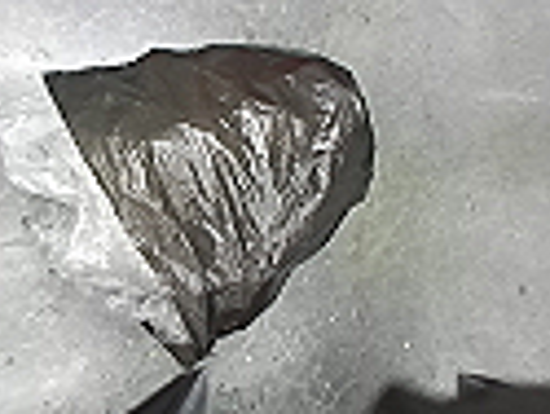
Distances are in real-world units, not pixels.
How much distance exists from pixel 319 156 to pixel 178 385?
11.60 inches

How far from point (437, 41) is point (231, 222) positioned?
2.248 feet

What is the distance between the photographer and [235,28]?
592 mm

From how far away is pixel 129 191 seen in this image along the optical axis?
1.039 ft

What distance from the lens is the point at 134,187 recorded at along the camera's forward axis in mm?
318

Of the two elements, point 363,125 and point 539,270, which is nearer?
point 363,125

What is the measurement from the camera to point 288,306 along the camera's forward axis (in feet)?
1.964

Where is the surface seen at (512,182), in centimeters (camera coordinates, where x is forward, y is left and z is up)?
(89.4, -52.2, 5.3)

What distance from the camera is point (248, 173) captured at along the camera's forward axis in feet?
1.171

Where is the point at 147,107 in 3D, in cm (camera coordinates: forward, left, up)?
(33.9, 10.9, 8.5)

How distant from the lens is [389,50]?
748 millimetres

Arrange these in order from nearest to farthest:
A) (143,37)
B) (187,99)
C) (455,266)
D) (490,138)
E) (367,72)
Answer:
(187,99), (143,37), (367,72), (455,266), (490,138)

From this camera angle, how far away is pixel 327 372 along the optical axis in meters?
0.624

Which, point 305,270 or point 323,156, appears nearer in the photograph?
point 323,156

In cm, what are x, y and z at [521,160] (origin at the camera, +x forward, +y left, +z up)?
(91.4, -55.3, 10.4)

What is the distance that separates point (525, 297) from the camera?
882mm

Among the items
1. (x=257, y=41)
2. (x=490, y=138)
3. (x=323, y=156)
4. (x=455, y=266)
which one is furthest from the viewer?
(x=490, y=138)

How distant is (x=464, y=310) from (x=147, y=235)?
0.692m

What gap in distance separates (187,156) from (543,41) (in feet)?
3.394

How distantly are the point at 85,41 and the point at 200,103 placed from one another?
24.4cm

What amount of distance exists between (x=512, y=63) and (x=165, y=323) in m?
0.947

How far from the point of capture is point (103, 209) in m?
0.334
